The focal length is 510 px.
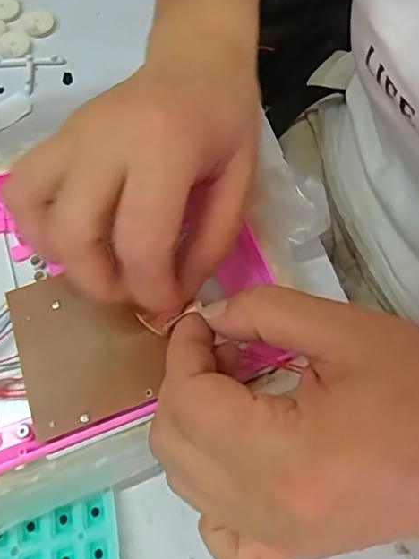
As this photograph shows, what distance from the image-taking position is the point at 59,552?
245 millimetres

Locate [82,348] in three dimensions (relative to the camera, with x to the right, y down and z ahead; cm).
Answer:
(-5.8, 2.8, 24.1)

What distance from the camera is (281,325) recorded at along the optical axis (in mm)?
191

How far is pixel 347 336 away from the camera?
7.24 inches

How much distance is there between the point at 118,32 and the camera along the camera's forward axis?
0.347 metres

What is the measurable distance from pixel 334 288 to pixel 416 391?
0.130 meters

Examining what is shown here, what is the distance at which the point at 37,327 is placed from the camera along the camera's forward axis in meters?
0.241

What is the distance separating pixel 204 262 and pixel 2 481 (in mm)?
120

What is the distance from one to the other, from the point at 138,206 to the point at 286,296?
0.063 metres

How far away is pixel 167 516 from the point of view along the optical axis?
10.34 inches

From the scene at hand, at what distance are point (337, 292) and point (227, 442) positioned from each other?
14.9cm

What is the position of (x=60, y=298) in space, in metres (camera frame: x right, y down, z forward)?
(-0.071, 0.006, 0.245)

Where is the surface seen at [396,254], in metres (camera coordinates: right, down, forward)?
(0.114, -0.021, 0.332)

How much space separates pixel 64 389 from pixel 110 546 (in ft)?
0.227

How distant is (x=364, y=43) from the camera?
0.787 ft

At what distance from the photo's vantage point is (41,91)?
32.3 centimetres

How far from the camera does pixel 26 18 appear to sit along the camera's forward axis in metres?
0.335
